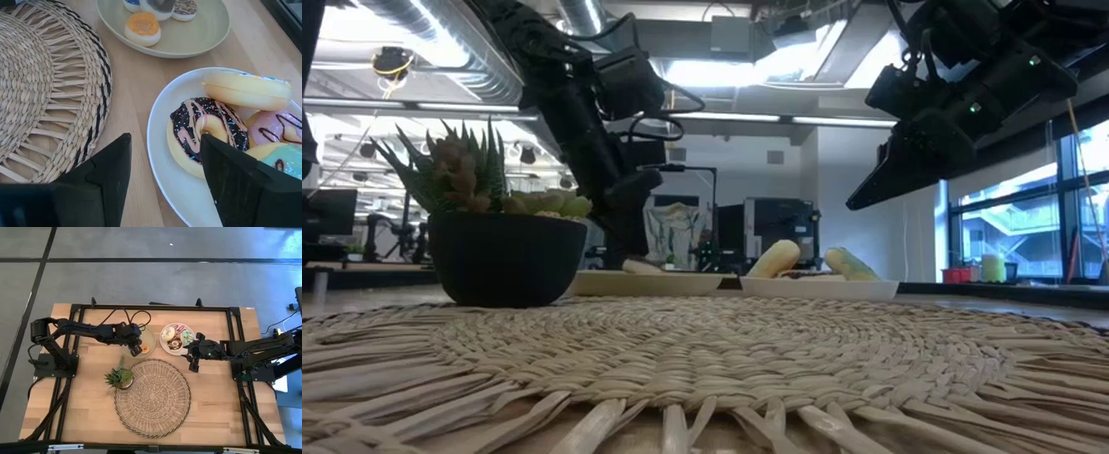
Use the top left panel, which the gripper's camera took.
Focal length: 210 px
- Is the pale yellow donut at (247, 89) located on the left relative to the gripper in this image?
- no
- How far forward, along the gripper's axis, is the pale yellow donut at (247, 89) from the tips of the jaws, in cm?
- around 8.4 centimetres
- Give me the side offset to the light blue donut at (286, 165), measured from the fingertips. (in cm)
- 9.9 centimetres to the right
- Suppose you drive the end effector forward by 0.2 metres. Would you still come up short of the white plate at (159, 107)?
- no
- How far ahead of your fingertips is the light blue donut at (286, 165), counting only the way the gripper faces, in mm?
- around 36 millimetres
